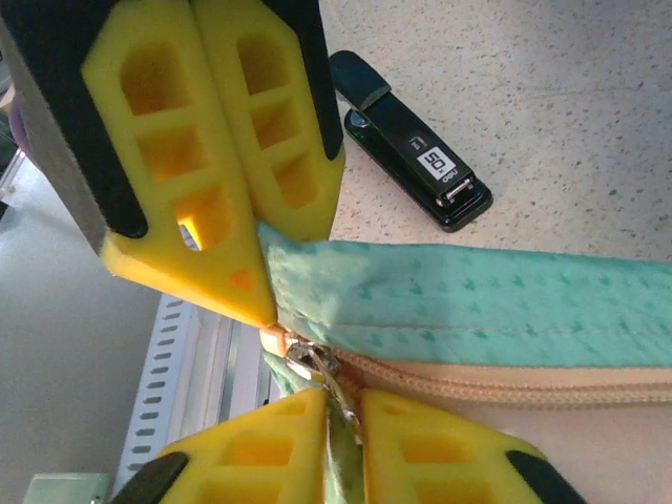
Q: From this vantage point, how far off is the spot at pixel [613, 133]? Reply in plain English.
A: That's 240 millimetres.
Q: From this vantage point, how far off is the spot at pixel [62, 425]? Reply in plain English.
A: That's 327 millimetres.
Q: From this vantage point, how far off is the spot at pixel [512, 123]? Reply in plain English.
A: That's 276 millimetres.
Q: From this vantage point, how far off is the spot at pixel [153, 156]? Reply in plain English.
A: That's 70 millimetres.
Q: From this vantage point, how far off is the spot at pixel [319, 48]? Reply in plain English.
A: That's 83 millimetres.
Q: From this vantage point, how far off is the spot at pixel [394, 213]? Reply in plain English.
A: That's 283 millimetres.
